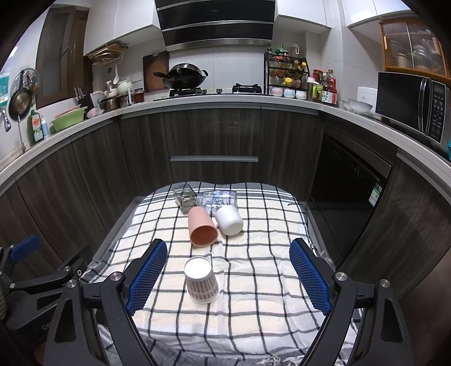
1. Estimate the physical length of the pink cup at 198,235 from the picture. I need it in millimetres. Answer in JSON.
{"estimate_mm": 114}
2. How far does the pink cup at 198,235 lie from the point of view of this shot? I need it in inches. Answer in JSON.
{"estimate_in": 17.9}
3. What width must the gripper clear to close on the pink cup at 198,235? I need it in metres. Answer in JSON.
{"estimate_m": 0.065}
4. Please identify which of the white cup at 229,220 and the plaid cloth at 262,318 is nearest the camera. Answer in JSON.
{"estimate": "plaid cloth"}
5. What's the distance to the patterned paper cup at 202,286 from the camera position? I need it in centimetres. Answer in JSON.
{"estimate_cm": 28.3}
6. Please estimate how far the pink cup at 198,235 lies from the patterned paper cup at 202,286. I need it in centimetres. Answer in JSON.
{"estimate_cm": 18.4}
